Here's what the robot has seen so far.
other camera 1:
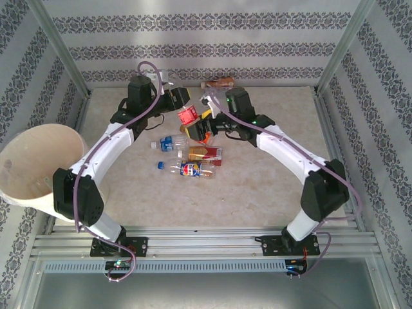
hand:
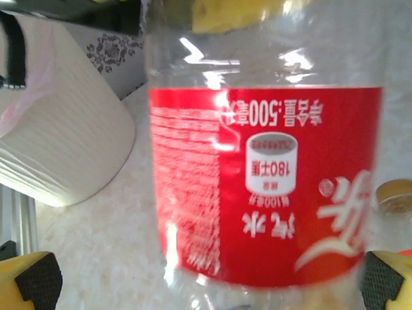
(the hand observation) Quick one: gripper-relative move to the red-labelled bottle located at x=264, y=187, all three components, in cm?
1.1 to the right, 3.8 up and 1.5 back
